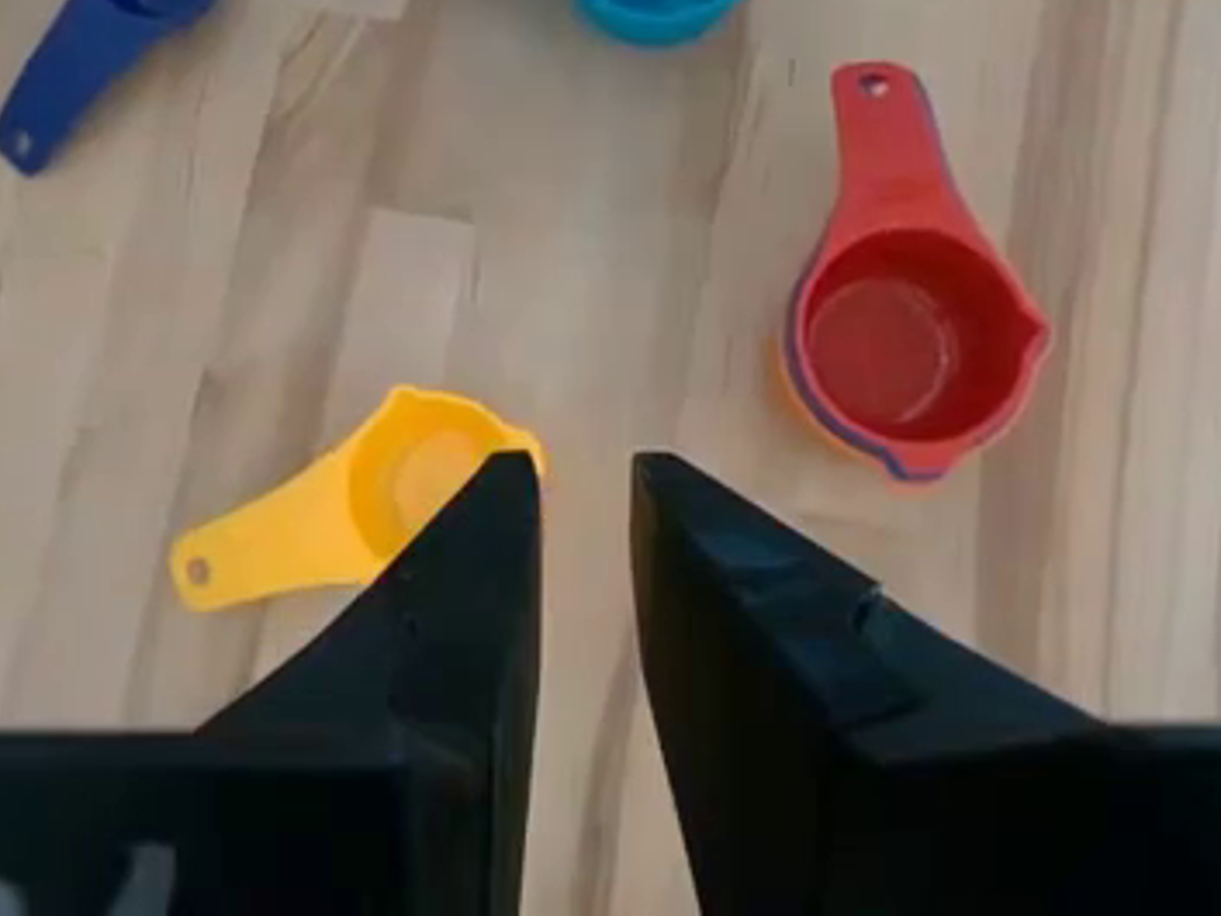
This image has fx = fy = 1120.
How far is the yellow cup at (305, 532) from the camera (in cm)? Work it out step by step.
Physical span ≈ 13.1 cm
Edges: (190, 604), (495, 415)
Span in the image = sqrt((495 - 190)^2 + (604 - 415)^2) = 359 px
Depth = focal length * physical span / span in the image = 1120 * 13.1 / 359 = 40.9 cm
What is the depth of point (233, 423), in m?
0.44
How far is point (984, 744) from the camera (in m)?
0.06
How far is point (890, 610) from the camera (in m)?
0.07
